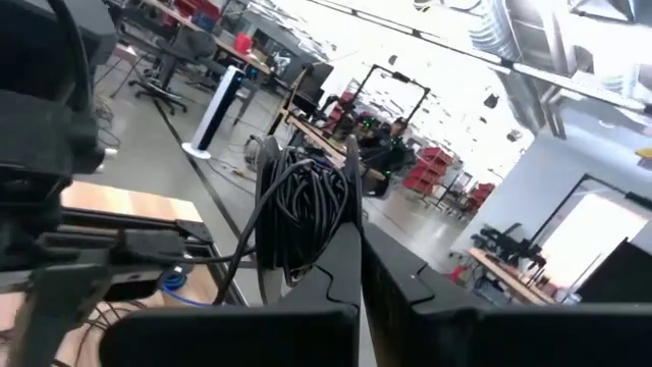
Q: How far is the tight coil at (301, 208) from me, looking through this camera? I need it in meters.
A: Its depth is about 0.121 m.
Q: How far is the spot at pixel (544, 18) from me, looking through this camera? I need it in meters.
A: Its depth is about 3.093 m.
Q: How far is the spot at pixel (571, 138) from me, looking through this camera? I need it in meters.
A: Its depth is about 4.384 m.
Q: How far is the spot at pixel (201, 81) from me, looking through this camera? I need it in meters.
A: Its depth is about 5.394 m.
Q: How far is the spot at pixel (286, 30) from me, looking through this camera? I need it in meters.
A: Its depth is about 4.825 m.
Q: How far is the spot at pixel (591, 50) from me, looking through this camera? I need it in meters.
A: Its depth is about 3.061 m.
